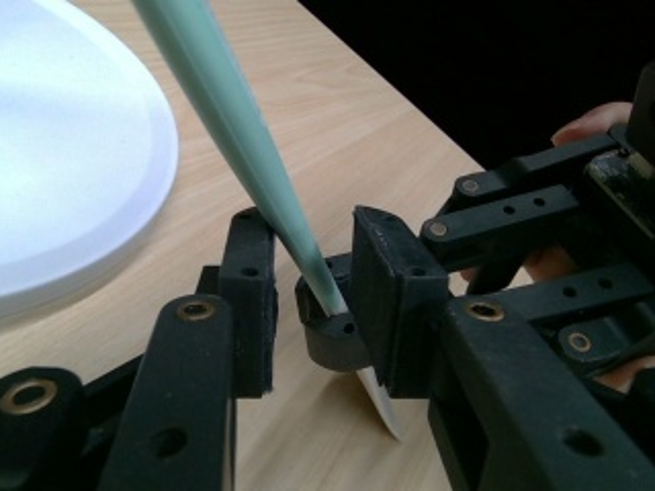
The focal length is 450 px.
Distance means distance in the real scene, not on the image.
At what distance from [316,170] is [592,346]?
20.2 centimetres

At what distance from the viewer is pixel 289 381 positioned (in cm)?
18.3

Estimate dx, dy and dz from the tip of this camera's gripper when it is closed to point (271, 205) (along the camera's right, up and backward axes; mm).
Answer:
(-11, 10, 20)

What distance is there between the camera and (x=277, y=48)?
0.374 metres

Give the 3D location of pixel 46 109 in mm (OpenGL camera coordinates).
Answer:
(-123, 60, -182)

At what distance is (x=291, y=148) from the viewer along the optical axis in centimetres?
29.1

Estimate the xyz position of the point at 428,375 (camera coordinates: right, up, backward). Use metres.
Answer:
(0.019, -0.025, -0.088)

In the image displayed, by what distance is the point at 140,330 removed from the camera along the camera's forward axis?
0.159m

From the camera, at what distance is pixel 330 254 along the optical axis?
247 mm

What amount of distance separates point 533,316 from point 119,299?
5.43 inches

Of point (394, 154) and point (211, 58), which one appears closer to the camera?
point (211, 58)

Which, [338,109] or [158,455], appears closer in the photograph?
[158,455]

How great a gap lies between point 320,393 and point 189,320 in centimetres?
13.0

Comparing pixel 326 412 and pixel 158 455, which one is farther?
pixel 326 412

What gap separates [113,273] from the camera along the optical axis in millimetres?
166

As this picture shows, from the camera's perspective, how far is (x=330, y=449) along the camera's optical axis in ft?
0.574

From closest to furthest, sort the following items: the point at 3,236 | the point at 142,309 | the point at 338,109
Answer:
the point at 3,236, the point at 142,309, the point at 338,109

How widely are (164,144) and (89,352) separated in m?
0.108

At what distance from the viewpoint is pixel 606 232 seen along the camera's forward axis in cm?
14.8

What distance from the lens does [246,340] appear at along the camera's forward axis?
8.0cm

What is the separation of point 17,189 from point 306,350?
132 mm

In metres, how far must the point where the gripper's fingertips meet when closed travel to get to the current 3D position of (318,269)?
0.004

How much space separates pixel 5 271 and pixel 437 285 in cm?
13.3

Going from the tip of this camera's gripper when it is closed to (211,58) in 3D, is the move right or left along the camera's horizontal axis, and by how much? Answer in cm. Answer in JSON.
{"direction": "left", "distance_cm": 1.6}

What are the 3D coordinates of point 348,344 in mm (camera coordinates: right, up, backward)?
(6, -29, -132)

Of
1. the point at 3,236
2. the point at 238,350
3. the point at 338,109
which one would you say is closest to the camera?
the point at 238,350

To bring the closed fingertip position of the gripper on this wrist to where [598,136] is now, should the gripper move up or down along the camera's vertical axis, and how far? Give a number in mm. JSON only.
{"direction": "up", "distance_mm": 41}
